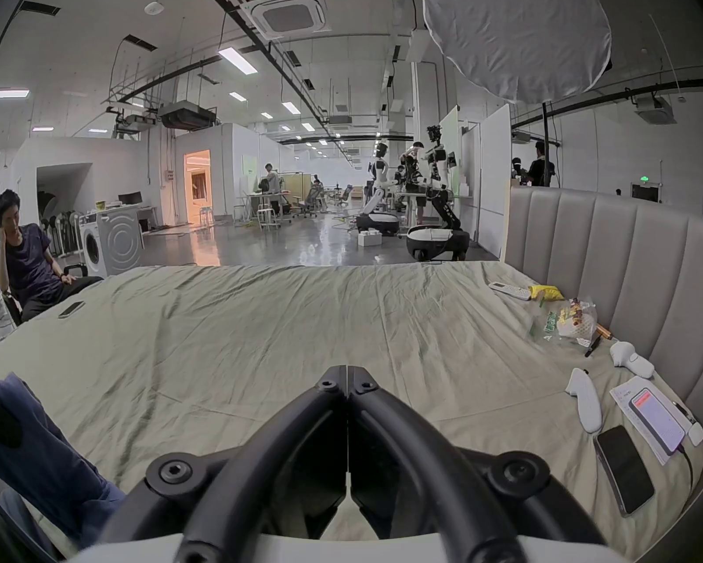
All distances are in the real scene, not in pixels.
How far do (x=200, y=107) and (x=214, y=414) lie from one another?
321.82 inches

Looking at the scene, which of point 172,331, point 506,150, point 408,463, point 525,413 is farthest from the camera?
point 506,150

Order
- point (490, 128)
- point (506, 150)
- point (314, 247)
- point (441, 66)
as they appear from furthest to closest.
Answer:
point (441, 66)
point (314, 247)
point (490, 128)
point (506, 150)

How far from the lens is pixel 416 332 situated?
562mm

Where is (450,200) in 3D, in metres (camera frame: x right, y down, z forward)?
(1.176, -0.936, 2.685)

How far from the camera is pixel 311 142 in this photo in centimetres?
663.8

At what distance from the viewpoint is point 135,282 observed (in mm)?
847

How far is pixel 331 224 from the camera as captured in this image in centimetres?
535.1

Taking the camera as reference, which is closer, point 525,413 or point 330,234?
point 525,413

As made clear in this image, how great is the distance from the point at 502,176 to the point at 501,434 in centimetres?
278.7

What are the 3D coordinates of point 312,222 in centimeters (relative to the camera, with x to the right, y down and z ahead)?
(-92.7, -141.4, 580.3)

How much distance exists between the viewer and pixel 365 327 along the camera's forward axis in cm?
59.0

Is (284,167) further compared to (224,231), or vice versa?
(284,167)

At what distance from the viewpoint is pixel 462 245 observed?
254.8 cm

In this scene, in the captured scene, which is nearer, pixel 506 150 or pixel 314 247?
pixel 506 150

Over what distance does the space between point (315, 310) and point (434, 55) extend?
7003 mm

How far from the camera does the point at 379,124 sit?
6.543 metres

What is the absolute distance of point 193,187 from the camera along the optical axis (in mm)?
6355

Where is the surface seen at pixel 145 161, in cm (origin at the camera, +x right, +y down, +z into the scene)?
(-617.0, -342.5, 514.4)

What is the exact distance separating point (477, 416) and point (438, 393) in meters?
0.080

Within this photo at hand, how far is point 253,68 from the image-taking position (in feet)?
11.083

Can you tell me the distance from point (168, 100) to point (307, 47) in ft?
13.951

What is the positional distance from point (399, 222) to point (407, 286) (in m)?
3.374
